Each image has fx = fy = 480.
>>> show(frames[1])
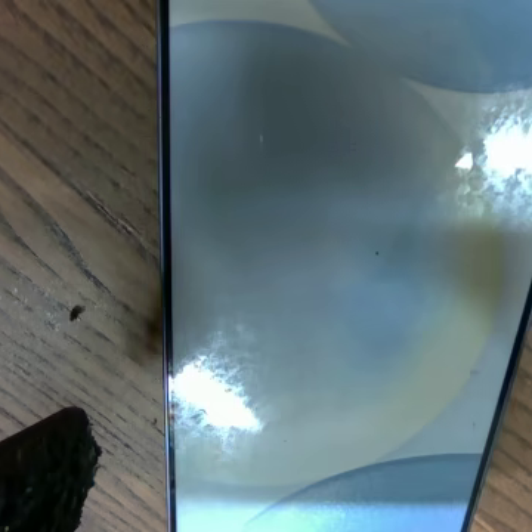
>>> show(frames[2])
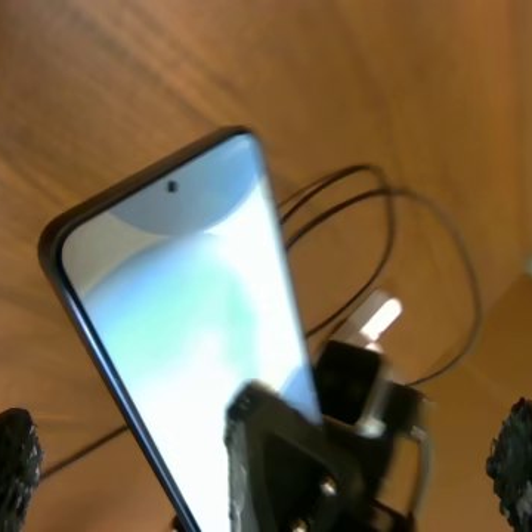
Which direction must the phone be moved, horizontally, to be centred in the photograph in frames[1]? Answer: left
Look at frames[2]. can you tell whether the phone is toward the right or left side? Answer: left
